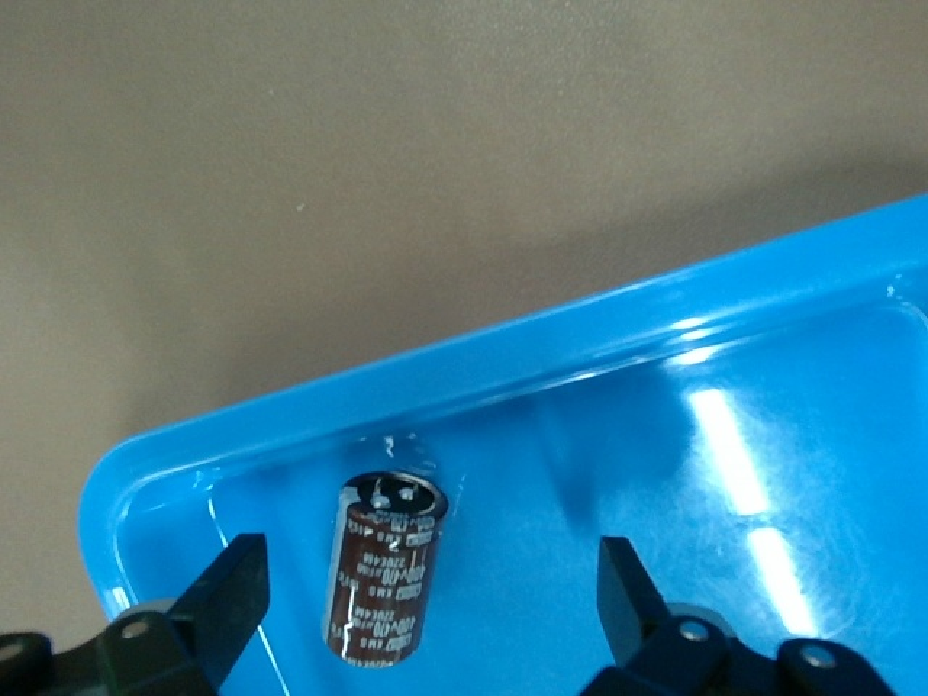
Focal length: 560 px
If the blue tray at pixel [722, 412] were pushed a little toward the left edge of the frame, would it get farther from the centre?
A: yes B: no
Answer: B
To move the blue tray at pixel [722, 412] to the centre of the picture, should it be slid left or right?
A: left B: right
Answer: A
